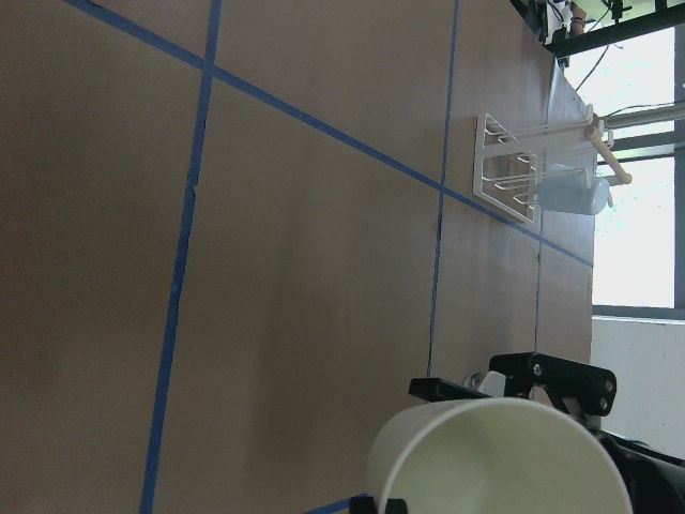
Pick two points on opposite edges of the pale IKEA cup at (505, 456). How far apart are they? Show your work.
True span: about 10.3 cm
Edge pixels: (369, 456), (608, 456)
Span in pixels = 608 - 369 = 239 px
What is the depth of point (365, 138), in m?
0.576
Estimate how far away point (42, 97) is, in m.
0.319
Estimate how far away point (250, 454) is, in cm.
44.6
